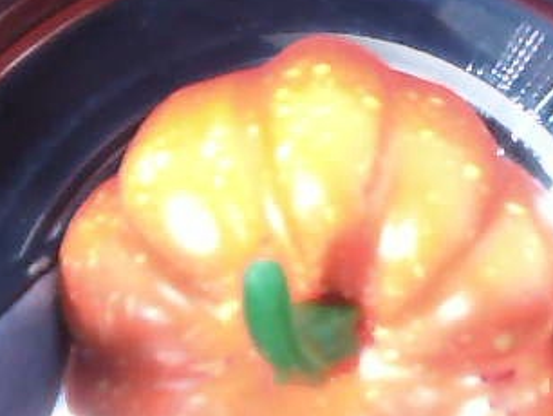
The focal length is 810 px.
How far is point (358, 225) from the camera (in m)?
0.109
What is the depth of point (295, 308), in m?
0.109
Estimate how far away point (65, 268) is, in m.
0.120
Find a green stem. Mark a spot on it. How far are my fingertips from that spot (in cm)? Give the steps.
Where the fingertips would meet: pixel (315, 257), depth ≈ 13.4 cm
Green stem: pixel (304, 339), depth ≈ 10.9 cm
Forward = object depth − fingertip depth = 10.9 − 13.4 = -2.5 cm
Right of the fingertips ≈ -0.1 cm
Down from the fingertips ≈ 0.6 cm
Total distance = √(forward² + right² + down²) = √((-2.5)² + (-0.1)² + 0.6²) = 2.6 cm
